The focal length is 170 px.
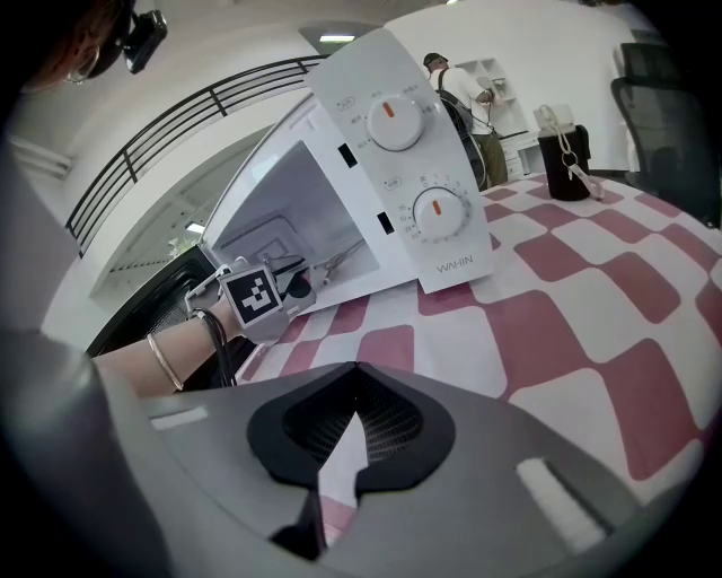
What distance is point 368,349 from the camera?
188mm

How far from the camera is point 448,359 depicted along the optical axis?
13.2cm

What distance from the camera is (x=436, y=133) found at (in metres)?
0.092

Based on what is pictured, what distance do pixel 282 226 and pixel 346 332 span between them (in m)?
0.390

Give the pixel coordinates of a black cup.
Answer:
(564, 148)

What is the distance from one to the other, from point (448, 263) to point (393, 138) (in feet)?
0.380

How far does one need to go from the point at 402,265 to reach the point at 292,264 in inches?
7.08

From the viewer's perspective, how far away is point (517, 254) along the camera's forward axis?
0.548 feet

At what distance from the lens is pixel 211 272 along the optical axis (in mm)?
266

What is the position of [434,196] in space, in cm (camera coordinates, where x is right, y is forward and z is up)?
(5.2, 11.2, 6.6)

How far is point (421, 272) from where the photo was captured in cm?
16.7

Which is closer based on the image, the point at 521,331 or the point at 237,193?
the point at 521,331

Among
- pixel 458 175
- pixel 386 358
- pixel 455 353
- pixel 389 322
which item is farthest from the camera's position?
pixel 389 322

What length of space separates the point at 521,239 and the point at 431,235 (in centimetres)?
16.5

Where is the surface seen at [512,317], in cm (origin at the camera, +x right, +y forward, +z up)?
(13.1, 12.3, -2.7)

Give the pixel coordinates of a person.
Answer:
[446,80]

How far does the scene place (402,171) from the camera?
0.115 metres

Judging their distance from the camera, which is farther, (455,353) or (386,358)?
(386,358)

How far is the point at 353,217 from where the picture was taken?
178 mm
